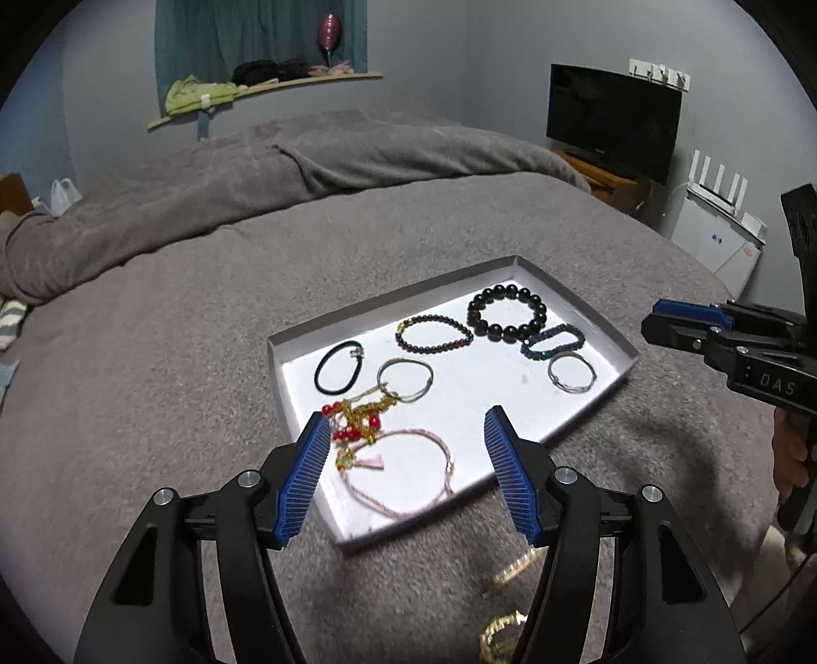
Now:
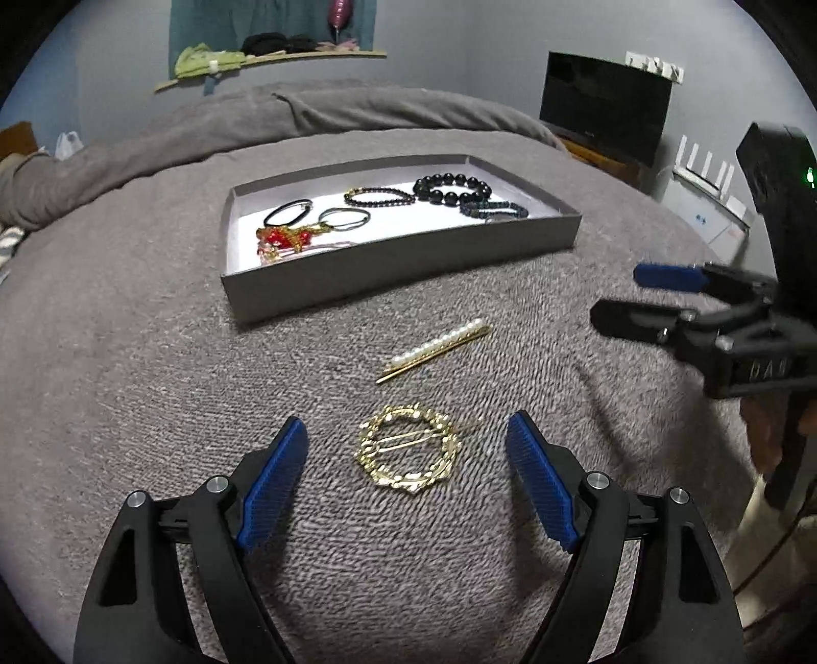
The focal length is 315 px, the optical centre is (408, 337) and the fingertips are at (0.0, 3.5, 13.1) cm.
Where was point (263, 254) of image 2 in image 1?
[339, 463]
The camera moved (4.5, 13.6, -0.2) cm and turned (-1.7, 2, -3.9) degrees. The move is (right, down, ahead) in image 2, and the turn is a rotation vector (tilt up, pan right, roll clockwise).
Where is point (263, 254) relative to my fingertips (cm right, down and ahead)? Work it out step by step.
Same point in image 1: (339, 463)
Lens distortion: too large to triangulate
Depth by eye: about 21.8 cm
Right of the camera: about -11.1 cm
Down from the camera: about -6.3 cm
From the fingertips = (right, down, depth) - fingertips = (-11.1, -6.3, 21.8) - (0.0, 3.5, 13.1) = (-11.1, -9.8, 8.7) cm
Between the fingers? no
